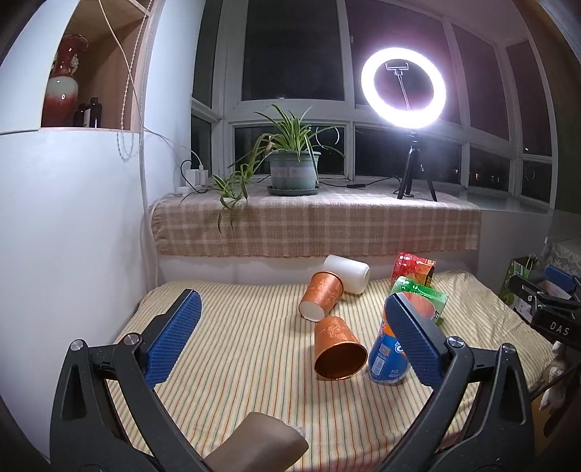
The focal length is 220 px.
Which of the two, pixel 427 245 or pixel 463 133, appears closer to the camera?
pixel 427 245

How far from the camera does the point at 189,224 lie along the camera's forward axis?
0.504 meters

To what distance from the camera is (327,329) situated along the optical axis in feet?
0.959

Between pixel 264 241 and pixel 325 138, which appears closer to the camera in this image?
pixel 264 241

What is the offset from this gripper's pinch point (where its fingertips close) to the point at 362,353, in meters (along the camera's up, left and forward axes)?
(-0.132, -0.096, 0.130)

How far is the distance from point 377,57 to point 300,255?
2.017 ft

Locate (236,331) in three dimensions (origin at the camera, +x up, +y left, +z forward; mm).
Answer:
(-181, 99, 363)

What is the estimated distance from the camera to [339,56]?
39.31 inches

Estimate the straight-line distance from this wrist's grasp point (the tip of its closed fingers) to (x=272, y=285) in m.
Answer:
0.439

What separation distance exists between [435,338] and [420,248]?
1.763ft

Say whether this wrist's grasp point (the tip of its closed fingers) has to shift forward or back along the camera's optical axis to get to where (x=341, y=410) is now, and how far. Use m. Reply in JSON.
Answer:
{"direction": "forward", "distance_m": 0.076}

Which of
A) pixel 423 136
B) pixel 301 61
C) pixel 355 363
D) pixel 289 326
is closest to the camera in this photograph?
pixel 355 363

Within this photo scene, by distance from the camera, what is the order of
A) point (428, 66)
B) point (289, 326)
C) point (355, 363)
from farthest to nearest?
point (428, 66)
point (289, 326)
point (355, 363)

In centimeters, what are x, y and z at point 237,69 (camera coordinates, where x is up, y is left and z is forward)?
(91.7, 30.7, 100.4)

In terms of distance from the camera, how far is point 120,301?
0.381 m

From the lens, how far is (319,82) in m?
1.059

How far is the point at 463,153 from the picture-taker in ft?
3.773

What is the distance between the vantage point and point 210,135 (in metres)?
1.081

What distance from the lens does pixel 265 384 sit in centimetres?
25.3

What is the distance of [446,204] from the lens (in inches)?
19.62

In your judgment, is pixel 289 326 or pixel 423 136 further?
pixel 423 136

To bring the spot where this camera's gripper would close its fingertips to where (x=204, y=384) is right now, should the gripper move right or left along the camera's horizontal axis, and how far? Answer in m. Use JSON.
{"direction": "left", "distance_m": 0.121}

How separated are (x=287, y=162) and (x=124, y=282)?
50.3 cm

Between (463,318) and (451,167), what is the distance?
51.64 inches

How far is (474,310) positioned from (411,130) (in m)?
0.502

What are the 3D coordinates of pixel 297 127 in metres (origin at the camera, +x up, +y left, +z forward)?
(0.274, -0.016, 0.553)

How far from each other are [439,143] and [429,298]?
4.288 ft
